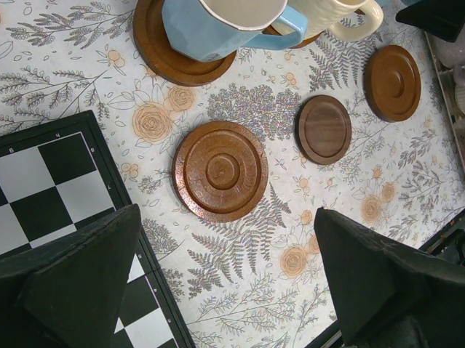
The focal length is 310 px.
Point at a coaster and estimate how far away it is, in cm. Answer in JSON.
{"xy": [219, 160], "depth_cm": 33.9}
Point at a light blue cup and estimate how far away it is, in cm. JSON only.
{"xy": [212, 27], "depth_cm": 22.7}
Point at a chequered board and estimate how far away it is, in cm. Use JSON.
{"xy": [12, 196], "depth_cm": 24.9}
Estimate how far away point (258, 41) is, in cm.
29.3
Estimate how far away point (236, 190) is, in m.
0.348
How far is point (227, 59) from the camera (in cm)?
33.7
